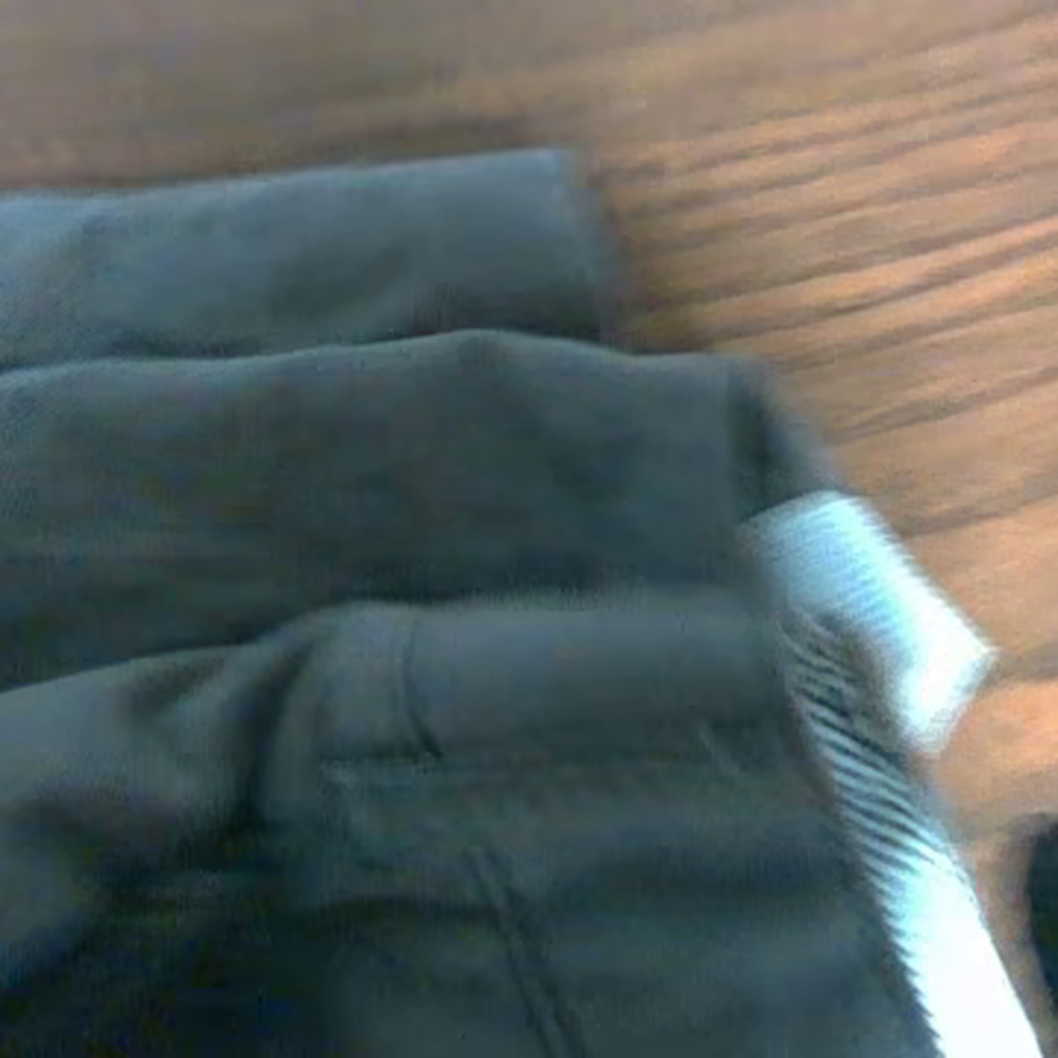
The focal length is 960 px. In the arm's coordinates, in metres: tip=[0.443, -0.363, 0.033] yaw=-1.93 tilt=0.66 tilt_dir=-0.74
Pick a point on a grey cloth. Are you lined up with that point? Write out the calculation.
Grey cloth: at (257, 736)
Going straight down, the gripper lands at: (644, 868)
Error right in the picture ≈ -0.037 m
Error up in the picture ≈ 0.013 m
Picture right, in the arm's axes = (cos(yaw), sin(yaw)) = (cos(-1.93), sin(-1.93)) = (-0.352, -0.936)
Picture up, in the arm's axes = (-sin(yaw), cos(yaw)) = (0.936, -0.352)
Move = error right · picture right + error up · picture up = -0.037 · (-0.352, -0.936) + 0.013 · (0.936, -0.352) = (0.025, 0.030) m
Target = tip + move = (0.443, -0.363) + (0.025, 0.030) = (0.468, -0.333) m
Length of the move = √(0.025² + 0.030²) = 0.039 m
Lined up (within 0.02 m)? 0.039 ≥ 0.02, so no
